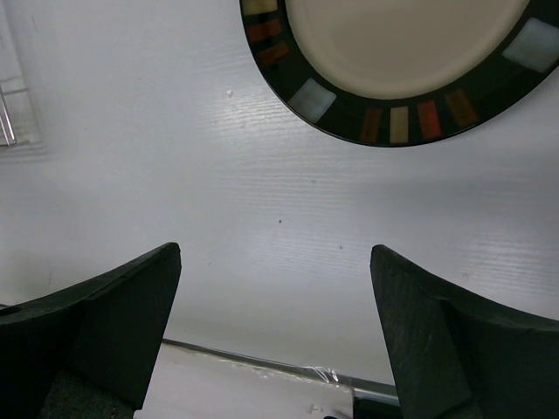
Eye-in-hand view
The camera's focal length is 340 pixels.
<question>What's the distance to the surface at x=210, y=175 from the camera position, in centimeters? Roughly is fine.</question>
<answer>about 33 centimeters</answer>
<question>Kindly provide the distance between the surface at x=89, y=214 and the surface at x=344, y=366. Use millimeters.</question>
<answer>about 346 millimeters</answer>
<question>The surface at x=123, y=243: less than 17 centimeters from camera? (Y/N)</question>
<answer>N</answer>
